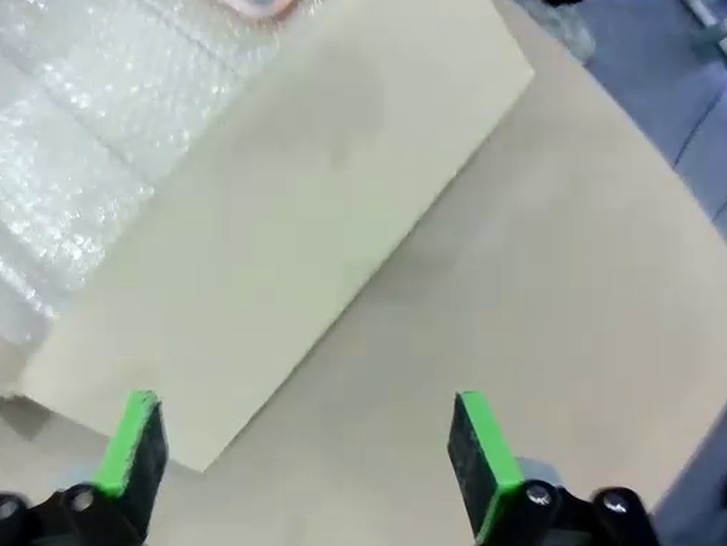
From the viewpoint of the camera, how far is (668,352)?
37.4 centimetres

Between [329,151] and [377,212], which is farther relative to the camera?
[377,212]

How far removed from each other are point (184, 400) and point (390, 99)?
20.0 centimetres

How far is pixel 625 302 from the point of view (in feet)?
1.197

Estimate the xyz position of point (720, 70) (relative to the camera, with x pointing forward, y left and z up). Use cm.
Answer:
(134.4, -121.6, 68.3)

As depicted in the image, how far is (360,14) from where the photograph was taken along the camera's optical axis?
236 millimetres

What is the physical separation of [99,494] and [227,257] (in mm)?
172

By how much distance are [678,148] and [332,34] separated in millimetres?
1492

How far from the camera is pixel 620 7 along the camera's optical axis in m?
1.281

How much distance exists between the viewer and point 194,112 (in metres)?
0.308

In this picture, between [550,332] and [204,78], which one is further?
[550,332]

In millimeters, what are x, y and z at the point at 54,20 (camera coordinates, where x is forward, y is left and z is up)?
(286, 217, 180)

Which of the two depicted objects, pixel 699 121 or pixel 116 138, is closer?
pixel 116 138

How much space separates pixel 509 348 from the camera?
0.353 meters

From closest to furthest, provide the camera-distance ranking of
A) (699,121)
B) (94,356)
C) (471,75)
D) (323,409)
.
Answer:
(94,356) → (471,75) → (323,409) → (699,121)

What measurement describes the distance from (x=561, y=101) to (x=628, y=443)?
0.916ft

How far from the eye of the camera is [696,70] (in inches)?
52.40

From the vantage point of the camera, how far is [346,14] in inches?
9.18

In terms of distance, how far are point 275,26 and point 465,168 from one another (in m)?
0.160

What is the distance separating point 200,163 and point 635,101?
146.0 centimetres

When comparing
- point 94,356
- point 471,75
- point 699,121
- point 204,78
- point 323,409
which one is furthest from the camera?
point 699,121

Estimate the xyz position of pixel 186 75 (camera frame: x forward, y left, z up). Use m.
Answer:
(0.305, 0.115, 0.129)

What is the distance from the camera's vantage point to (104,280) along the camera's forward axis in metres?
0.224
